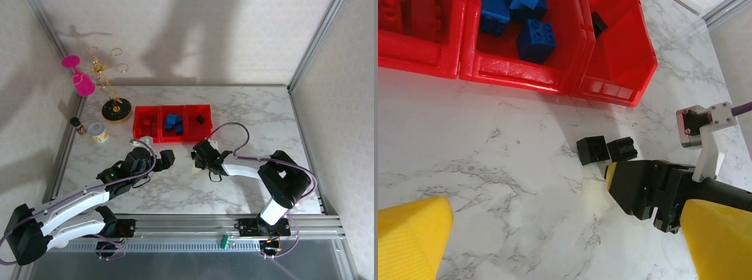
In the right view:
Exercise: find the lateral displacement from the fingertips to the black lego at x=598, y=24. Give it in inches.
right by 1.8 inches
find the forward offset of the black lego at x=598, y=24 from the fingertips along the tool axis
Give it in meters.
0.315 meters
